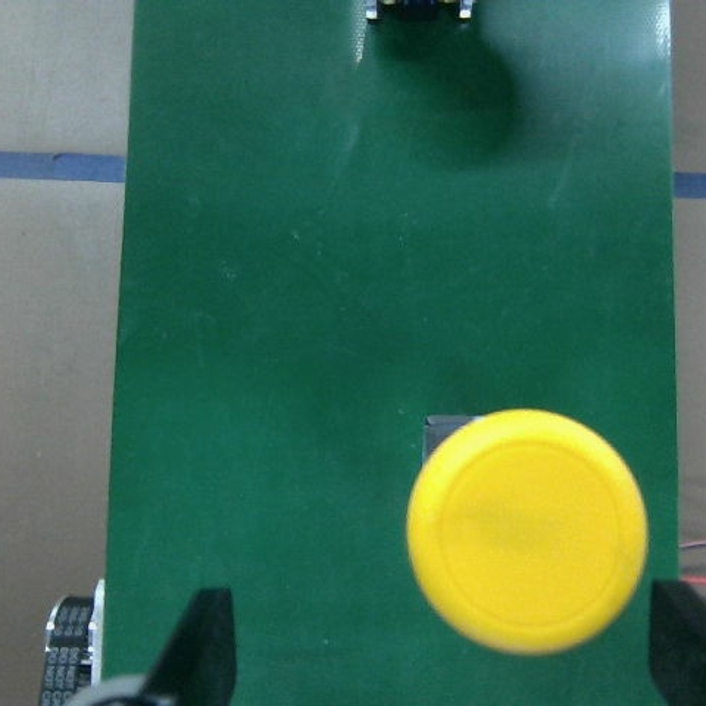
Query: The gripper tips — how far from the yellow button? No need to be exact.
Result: approx. 4 cm
